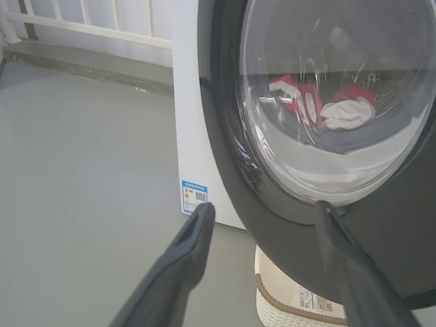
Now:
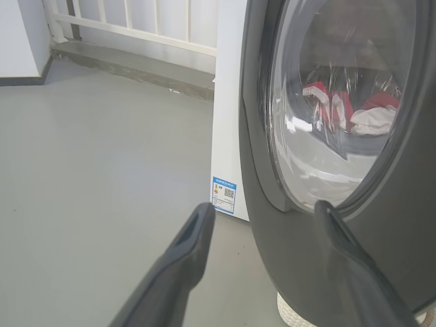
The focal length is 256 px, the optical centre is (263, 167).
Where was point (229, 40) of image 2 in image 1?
[185, 33]
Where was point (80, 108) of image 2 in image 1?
[37, 114]
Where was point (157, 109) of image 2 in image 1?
[122, 110]
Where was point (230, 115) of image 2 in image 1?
[193, 114]
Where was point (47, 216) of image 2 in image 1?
[3, 234]
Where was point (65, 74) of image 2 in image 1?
[20, 77]
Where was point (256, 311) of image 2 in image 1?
[235, 317]
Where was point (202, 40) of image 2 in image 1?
[167, 35]
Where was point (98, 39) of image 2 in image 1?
[54, 38]
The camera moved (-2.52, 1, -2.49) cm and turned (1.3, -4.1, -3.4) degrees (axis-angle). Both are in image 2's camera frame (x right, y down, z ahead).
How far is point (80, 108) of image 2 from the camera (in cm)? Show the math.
Same point in image 1: (37, 114)
Lens distortion: too large to triangulate
Depth by eye ~ 106.9 cm
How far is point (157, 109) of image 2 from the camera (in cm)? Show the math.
Same point in image 1: (122, 110)
Lens distortion: small
Corrected for the turn = (122, 110) rotated by (-1.3, 4.1, 3.4) degrees = (149, 111)
Shift in x = 149 - 157 = -8 px, too small to triangulate
Depth by eye ~ 114.8 cm
